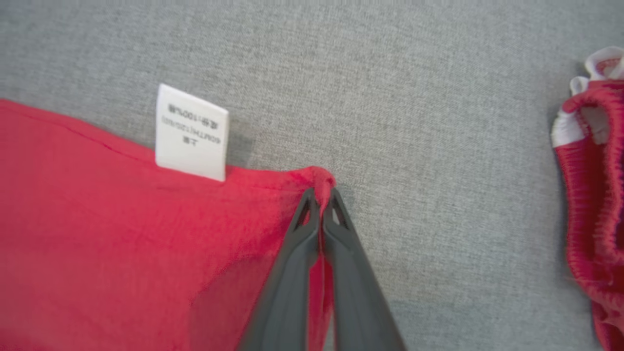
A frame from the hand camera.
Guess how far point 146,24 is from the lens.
~4.4 inches
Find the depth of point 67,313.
~3.9 inches
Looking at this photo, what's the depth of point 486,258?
~4.6 inches
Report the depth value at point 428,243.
~4.5 inches
